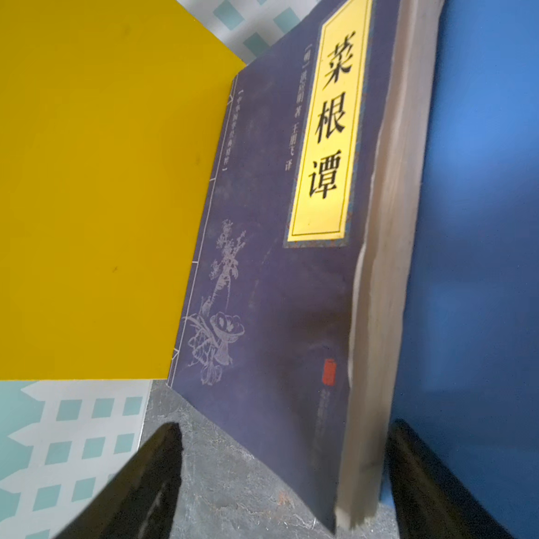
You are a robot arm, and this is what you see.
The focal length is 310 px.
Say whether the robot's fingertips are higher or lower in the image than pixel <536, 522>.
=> higher
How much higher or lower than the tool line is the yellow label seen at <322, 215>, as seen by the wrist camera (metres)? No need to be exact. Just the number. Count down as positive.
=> -0.05
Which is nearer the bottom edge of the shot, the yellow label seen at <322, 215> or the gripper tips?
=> the gripper tips
